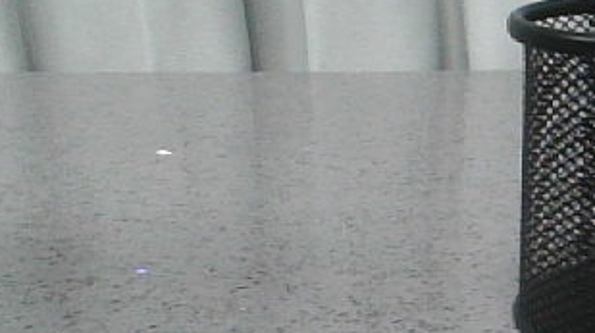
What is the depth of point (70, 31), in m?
0.701
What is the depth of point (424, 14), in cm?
66.9
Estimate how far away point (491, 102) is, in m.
0.684
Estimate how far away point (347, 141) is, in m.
0.689
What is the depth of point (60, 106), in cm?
72.2
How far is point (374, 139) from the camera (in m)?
0.693
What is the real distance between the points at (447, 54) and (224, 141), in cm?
18.1
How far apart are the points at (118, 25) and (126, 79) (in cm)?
3.9
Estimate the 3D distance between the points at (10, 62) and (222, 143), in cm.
15.7
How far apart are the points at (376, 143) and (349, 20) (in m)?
0.089
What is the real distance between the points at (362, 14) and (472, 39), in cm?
8.0
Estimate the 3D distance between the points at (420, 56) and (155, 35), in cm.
18.6
